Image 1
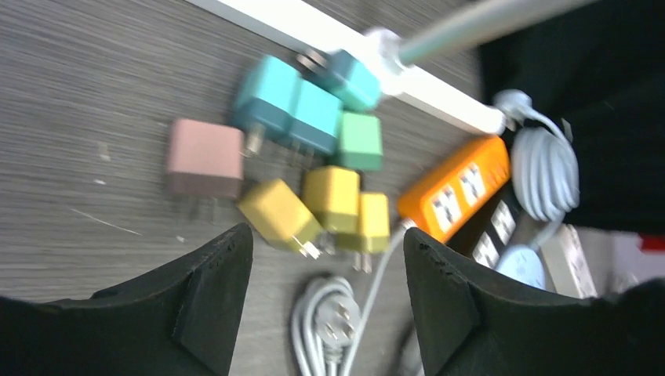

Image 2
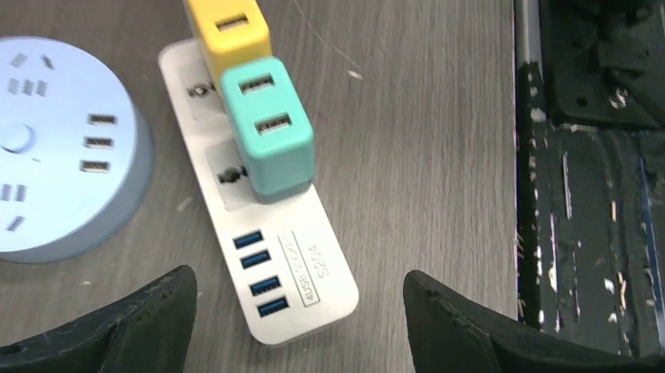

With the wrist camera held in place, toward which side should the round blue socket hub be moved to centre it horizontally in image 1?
left
